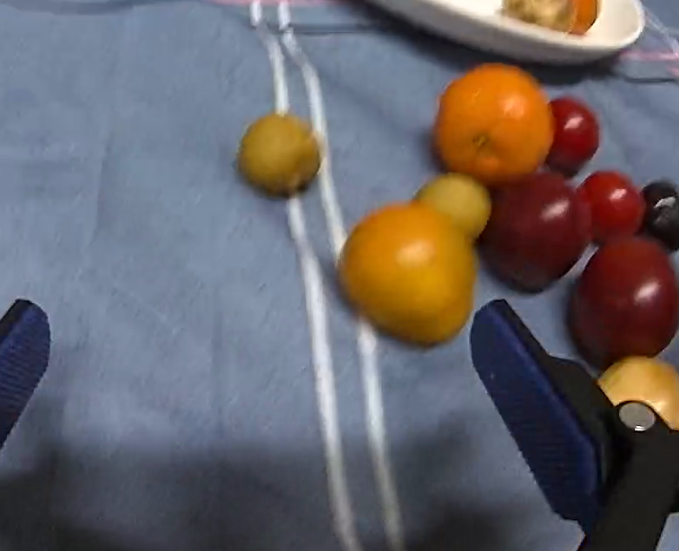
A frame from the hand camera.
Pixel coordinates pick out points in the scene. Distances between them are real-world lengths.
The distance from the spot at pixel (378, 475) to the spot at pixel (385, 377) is 29 millimeters.
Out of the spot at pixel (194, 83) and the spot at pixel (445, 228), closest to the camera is the spot at pixel (445, 228).
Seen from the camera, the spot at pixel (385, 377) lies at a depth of 152 millimeters.
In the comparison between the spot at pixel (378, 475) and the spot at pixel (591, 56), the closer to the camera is the spot at pixel (378, 475).
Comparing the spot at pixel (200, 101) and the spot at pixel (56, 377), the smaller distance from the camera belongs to the spot at pixel (56, 377).
